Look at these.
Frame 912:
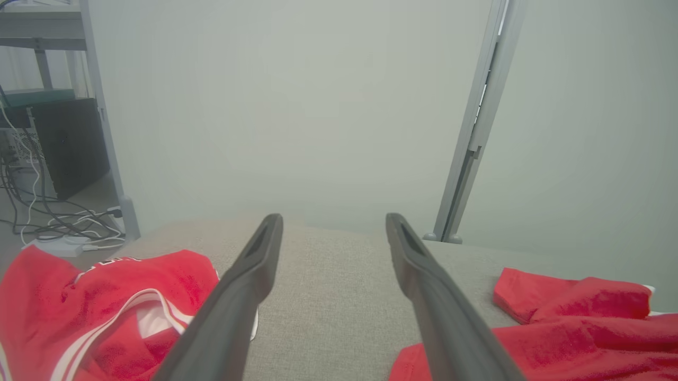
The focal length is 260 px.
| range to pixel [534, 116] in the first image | 62 cm. |
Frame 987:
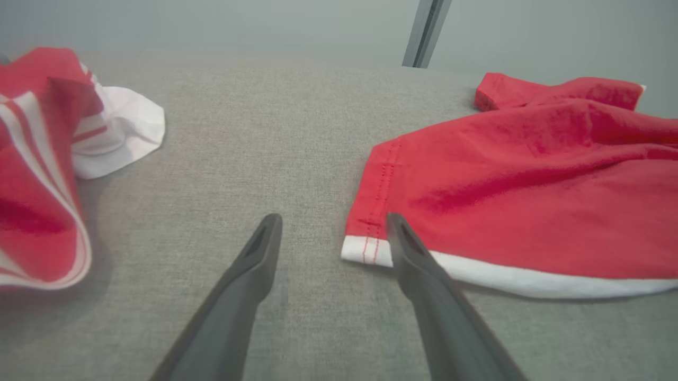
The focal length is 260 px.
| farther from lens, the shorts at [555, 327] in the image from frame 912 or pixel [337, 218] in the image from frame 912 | Pixel [337, 218] in the image from frame 912. |
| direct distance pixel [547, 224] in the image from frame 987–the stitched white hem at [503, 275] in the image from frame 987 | 5 cm. |
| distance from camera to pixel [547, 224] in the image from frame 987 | 15 cm. |
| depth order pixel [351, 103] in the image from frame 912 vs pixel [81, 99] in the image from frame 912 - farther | Pixel [81, 99] in the image from frame 912. |
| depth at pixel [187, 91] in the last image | 22 cm. |
